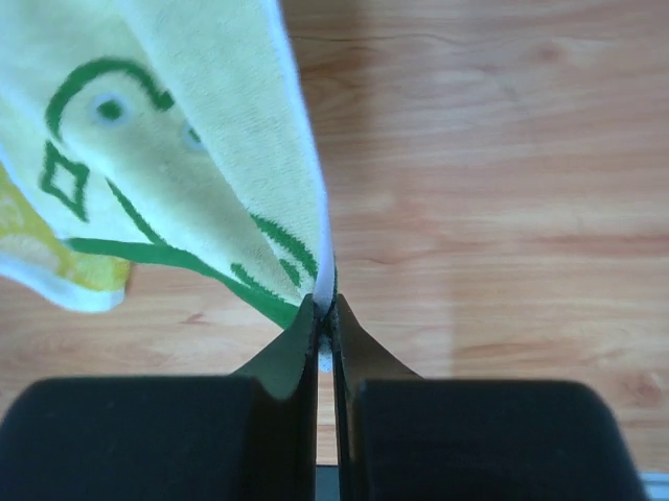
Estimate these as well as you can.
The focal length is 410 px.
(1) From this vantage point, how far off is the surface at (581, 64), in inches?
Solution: 7.9 inches
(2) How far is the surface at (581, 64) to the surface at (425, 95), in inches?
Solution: 3.0 inches
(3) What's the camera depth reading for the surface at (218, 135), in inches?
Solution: 8.4 inches
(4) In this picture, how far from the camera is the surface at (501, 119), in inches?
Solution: 8.6 inches
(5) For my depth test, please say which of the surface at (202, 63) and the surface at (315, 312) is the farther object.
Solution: The surface at (202, 63)
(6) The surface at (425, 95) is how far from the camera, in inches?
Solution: 8.5 inches
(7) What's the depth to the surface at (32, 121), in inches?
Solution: 9.1 inches
